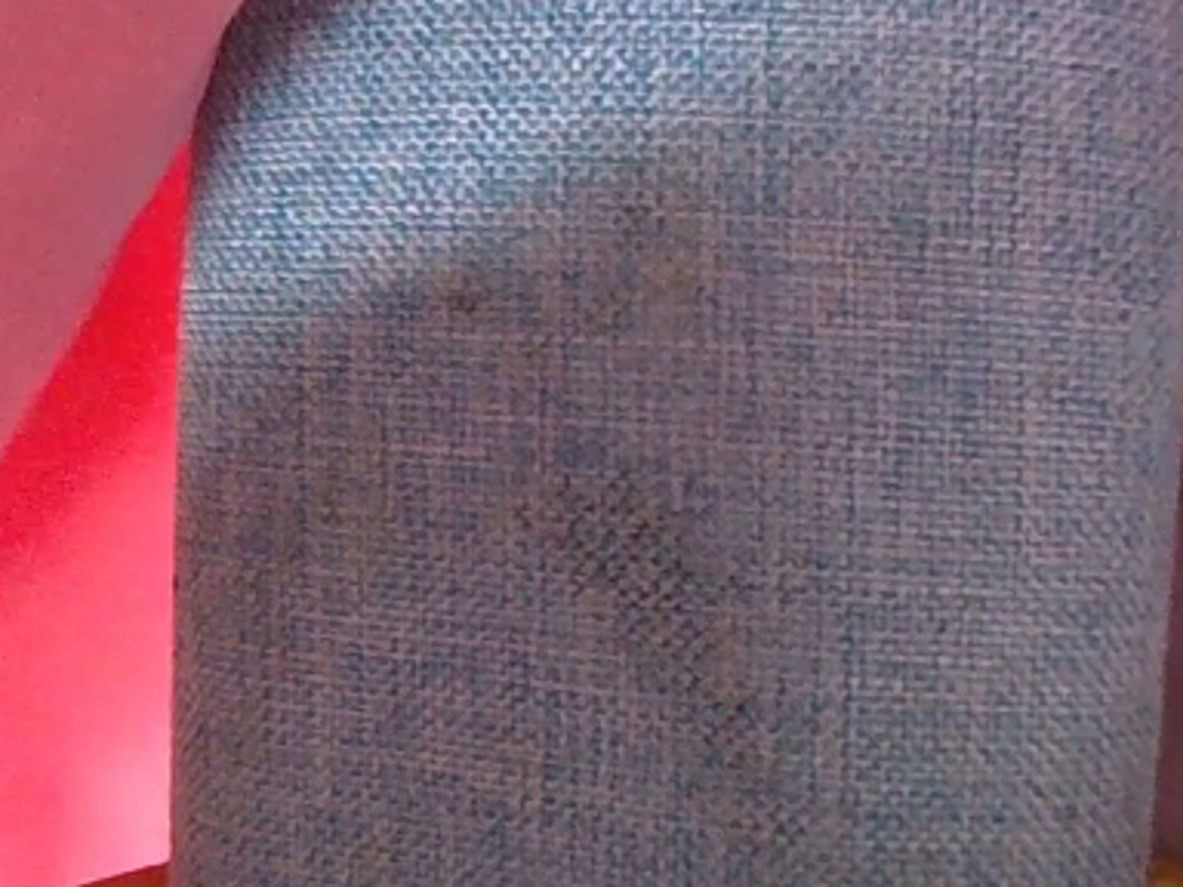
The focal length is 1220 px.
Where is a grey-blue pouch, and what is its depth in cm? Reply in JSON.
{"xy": [676, 426], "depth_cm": 7.1}
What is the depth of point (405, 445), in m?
0.07
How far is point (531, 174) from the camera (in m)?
0.07
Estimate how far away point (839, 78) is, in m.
0.07
